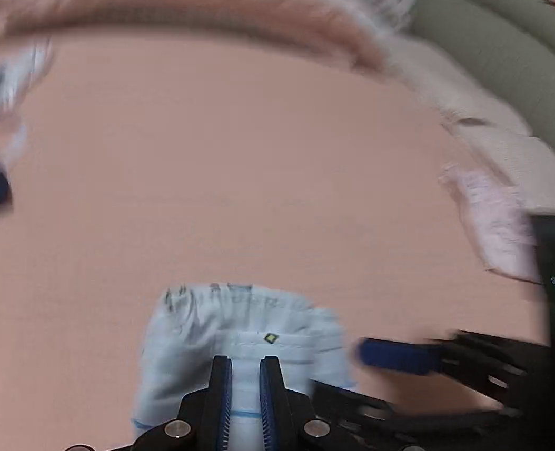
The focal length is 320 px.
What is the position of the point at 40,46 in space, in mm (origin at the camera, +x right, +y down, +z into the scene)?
(-422, -370, 427)

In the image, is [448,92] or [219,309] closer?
[219,309]

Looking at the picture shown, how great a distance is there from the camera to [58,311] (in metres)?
0.163

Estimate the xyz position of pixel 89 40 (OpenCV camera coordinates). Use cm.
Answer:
(-32.8, -36.6, 46.3)

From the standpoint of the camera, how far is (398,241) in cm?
29.8

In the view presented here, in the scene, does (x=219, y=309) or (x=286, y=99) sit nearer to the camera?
(x=219, y=309)

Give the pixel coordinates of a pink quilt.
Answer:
[168, 0]

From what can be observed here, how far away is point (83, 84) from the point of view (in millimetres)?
347

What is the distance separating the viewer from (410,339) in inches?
8.92

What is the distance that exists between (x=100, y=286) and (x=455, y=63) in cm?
124.5

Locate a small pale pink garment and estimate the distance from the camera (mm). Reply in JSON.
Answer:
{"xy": [494, 221], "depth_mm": 374}

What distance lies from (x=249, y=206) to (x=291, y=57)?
1.481ft

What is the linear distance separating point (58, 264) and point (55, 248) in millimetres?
15

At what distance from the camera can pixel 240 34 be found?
59.4 cm

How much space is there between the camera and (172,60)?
1.458 ft

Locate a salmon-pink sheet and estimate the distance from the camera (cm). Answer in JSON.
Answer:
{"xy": [220, 158], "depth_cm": 30.0}

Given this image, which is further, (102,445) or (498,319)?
(498,319)

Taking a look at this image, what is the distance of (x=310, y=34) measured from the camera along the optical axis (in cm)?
58.5

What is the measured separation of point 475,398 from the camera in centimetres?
20.8

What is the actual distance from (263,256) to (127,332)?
110 millimetres
